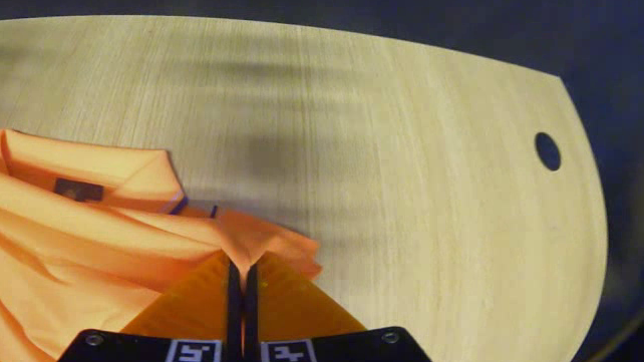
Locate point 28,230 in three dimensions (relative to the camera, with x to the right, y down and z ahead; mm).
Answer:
(-176, 49, 138)

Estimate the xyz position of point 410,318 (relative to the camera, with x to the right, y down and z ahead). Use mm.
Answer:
(66, 107, 196)

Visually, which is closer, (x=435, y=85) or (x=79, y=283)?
(x=79, y=283)

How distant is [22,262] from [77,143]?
0.104m

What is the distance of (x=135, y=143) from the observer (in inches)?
7.54

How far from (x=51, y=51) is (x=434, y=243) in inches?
14.66

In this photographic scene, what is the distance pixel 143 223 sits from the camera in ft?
0.523

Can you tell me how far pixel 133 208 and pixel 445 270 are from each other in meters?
0.217

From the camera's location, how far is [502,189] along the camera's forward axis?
258mm

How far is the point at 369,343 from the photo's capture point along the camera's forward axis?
0.263ft

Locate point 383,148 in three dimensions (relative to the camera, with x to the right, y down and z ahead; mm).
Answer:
(47, -26, 241)

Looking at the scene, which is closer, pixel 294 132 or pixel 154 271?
pixel 154 271

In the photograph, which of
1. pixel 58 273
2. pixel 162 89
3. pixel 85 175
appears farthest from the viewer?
pixel 162 89

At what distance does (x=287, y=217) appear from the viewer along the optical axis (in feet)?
0.665

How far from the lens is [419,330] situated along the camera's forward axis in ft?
0.637

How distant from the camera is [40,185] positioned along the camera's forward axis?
15.9cm

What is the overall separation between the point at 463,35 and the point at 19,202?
43.9 cm

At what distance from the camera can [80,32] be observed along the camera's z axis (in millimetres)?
206

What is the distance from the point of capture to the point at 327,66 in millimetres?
259

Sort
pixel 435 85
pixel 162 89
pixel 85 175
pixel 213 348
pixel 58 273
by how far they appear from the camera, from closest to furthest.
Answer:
pixel 213 348, pixel 58 273, pixel 85 175, pixel 162 89, pixel 435 85

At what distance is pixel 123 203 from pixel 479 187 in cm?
26.8

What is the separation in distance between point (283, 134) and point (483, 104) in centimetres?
21.3
